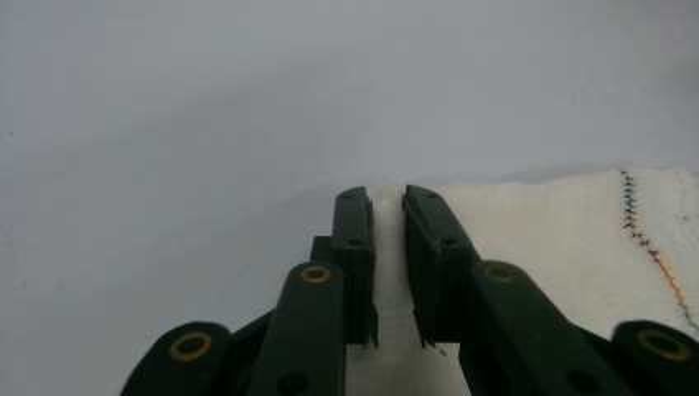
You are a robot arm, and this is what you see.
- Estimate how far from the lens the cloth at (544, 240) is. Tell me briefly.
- The cloth at (544, 240) sits about 0.103 m away.
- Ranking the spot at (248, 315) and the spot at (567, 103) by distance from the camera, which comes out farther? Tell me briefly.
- The spot at (567, 103) sits farther back.
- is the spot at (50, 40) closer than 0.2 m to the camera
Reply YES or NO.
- YES
